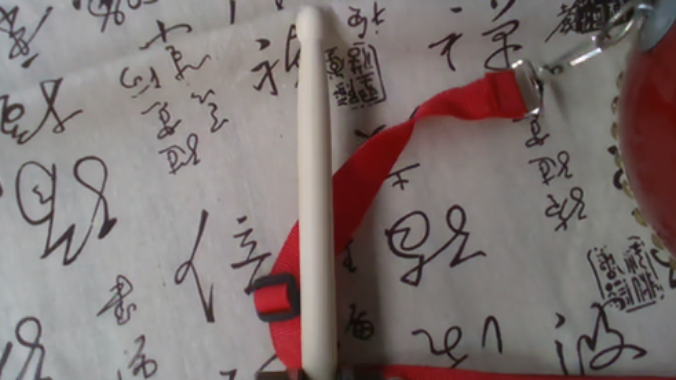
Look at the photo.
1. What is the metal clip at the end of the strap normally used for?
Attaching the strap to something
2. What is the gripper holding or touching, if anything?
It appears to be holding the lower end of a pale stick with a rounded tip.
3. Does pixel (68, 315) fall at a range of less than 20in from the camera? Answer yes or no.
Yes
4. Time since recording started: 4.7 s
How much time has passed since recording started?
4.7 s have passed since recording started.
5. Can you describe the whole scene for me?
A pale stick with a rounded tip stands out against a whitish surface covered in black East Asian calligraphy. A red strap with a black buckle passes behind the stick and ends in a metal clip near the top right. Part of a round red object with gold-coloured studs shows at the right edge.
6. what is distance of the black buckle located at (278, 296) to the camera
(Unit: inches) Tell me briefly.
Estimated at 10.2in.
